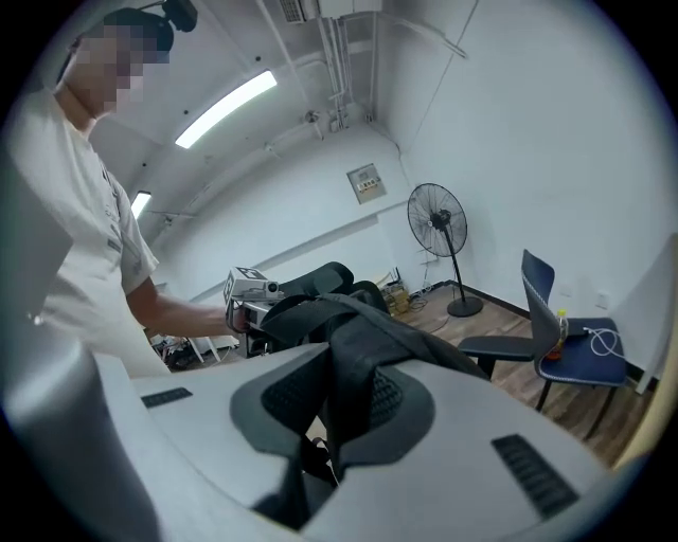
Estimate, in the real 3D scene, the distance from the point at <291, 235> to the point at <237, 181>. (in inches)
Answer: About 62 inches.
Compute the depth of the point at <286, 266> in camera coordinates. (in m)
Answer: About 2.69 meters.
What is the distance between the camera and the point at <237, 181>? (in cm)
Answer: About 252 centimeters.
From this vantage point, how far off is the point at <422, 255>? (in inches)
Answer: About 93 inches.
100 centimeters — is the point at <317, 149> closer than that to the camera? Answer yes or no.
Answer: No.
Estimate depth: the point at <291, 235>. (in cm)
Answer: About 256 centimeters.
